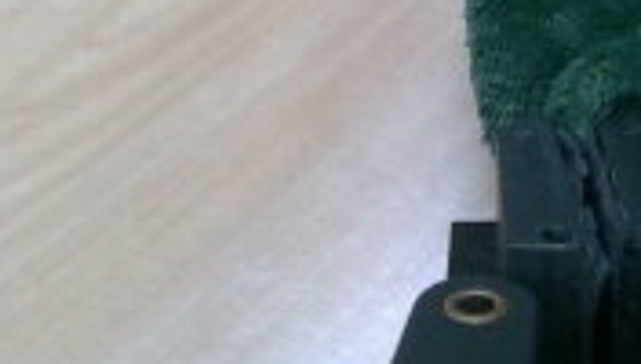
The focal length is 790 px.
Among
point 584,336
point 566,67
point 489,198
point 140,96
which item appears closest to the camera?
point 584,336

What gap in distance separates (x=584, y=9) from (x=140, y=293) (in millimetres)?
111

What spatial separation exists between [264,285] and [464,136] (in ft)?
0.168

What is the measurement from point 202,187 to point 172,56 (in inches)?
1.28

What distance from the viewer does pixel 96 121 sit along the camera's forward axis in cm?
18.7

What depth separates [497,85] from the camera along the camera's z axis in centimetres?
10.4

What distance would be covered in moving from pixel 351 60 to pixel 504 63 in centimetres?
7.9

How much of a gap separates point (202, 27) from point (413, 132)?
5.6 centimetres

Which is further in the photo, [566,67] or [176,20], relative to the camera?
[176,20]

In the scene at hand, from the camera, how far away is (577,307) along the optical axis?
0.251 feet

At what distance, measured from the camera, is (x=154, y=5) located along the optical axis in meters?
0.193

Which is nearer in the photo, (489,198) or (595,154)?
(595,154)

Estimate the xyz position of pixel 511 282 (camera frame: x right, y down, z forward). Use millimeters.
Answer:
(19, 10, 75)

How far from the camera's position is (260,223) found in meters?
0.171

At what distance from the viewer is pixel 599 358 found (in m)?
0.081

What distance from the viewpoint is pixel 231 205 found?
0.570ft

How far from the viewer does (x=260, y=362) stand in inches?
6.40

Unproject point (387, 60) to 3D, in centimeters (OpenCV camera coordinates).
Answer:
(1.5, -2.7, 17.6)

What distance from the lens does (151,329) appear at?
0.556ft

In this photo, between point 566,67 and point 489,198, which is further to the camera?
point 489,198

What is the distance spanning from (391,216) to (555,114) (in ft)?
0.228

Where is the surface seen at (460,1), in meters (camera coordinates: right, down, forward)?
(0.032, -0.041, 0.177)

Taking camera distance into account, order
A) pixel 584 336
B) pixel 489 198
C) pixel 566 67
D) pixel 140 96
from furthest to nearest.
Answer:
pixel 140 96 > pixel 489 198 > pixel 566 67 > pixel 584 336
